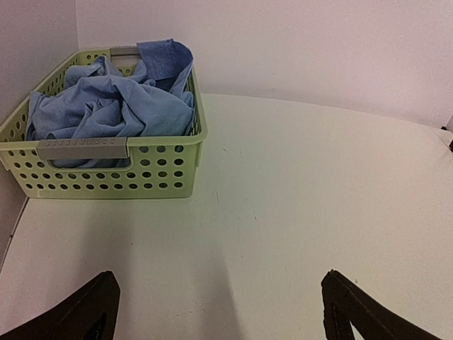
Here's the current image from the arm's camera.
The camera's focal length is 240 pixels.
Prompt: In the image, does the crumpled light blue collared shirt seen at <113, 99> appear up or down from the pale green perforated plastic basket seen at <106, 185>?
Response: up

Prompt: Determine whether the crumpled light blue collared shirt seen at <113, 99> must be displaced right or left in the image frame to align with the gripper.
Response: right

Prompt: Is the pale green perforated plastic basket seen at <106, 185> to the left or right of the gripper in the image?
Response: left

